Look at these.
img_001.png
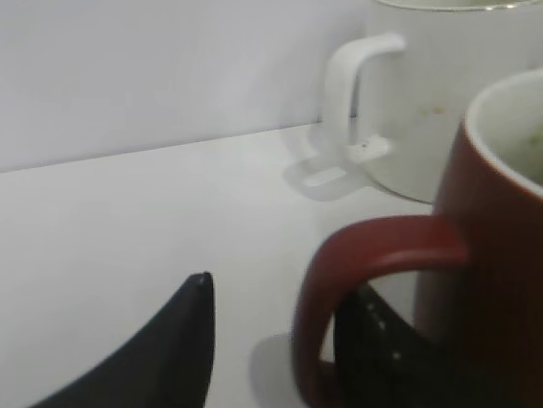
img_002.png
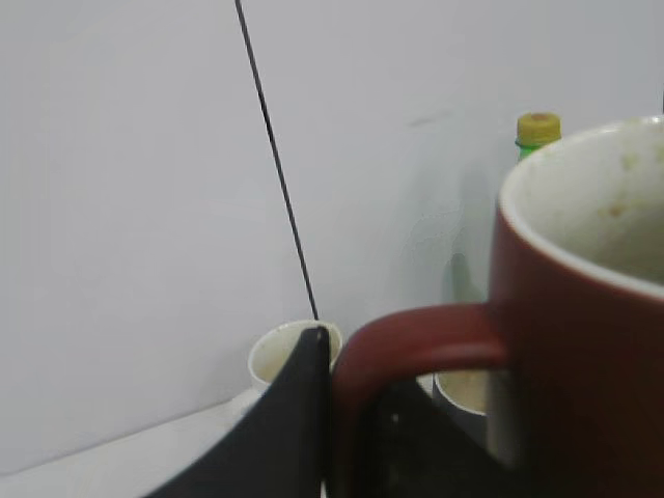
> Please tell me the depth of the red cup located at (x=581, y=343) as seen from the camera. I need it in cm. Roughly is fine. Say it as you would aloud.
Seven centimetres
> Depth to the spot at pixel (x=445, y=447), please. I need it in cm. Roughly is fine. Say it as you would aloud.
Seven centimetres
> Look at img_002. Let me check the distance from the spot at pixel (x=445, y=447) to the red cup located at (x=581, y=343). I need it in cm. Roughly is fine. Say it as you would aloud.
Two centimetres
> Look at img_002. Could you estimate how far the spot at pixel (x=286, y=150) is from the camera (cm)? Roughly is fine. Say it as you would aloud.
Forty-four centimetres
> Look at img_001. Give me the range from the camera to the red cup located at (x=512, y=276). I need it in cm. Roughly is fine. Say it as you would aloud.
Nine centimetres
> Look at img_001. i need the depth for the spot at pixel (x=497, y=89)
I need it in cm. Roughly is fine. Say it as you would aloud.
Twelve centimetres
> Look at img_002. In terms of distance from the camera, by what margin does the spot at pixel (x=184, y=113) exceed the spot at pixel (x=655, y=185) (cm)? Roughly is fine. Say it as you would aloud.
Twenty-nine centimetres
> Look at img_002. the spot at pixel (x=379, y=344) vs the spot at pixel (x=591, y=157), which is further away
The spot at pixel (x=591, y=157)
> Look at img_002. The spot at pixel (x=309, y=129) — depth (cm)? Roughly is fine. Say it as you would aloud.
Forty-four centimetres
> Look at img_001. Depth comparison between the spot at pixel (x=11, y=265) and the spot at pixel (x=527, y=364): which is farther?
The spot at pixel (x=11, y=265)
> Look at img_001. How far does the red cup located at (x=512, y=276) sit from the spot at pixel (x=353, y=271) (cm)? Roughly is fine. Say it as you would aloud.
Three centimetres
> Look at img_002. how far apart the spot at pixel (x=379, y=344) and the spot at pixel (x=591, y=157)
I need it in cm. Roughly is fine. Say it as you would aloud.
Six centimetres
